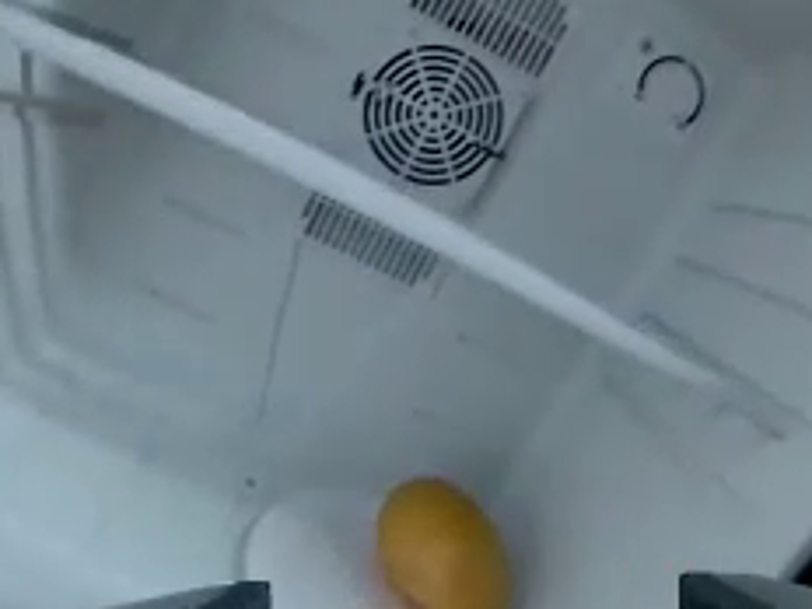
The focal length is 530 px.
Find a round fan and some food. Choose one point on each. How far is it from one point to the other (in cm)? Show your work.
Round fan: pixel (439, 124), depth ≈ 27.9 cm
Food: pixel (446, 554), depth ≈ 27.2 cm
Gap across the image ≈ 23.6 cm
Depth gap = 27.9 - 27.2 = 0.7 cm
Total distance = sqrt(gap across the image^2 + depth gap^2) = sqrt(23.6^2 + 0.7^2) = 23.6 cm
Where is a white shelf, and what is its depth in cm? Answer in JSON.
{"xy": [190, 117], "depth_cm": 13.9}
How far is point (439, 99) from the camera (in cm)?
27.5
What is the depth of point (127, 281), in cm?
28.9
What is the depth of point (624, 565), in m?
0.231
